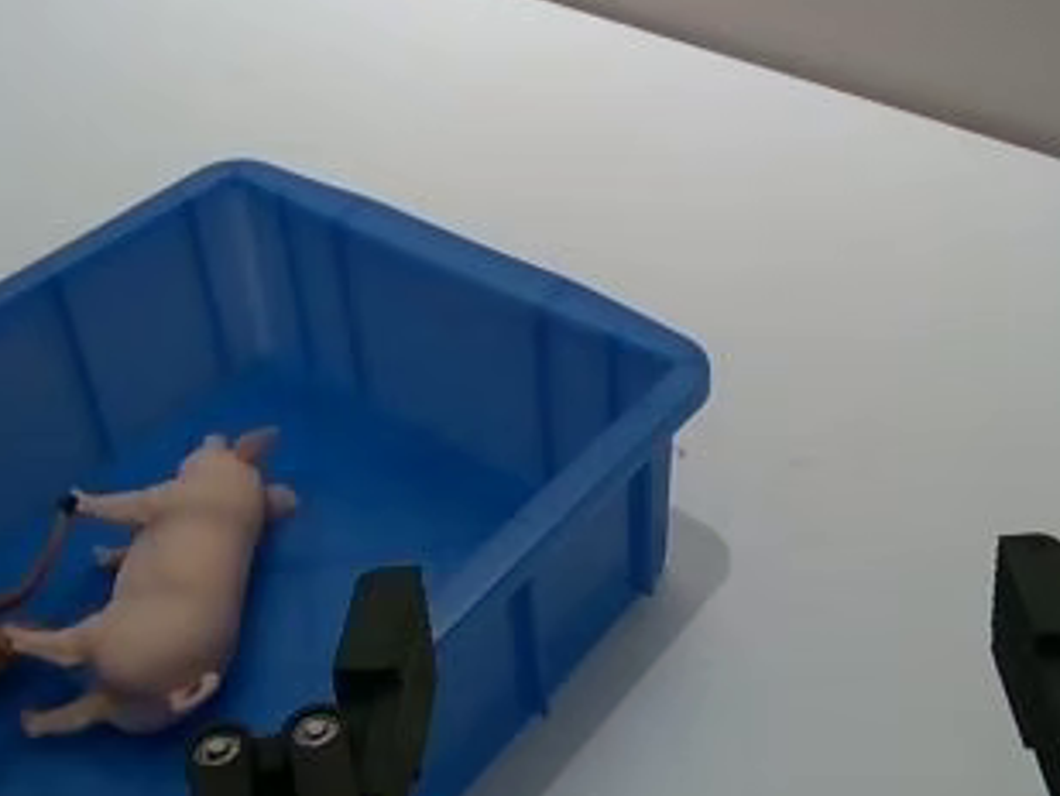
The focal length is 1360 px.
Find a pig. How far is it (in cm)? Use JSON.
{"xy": [156, 646], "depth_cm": 31.6}
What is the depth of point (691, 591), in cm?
36.9
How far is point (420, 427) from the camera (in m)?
0.41
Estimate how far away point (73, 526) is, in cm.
37.7
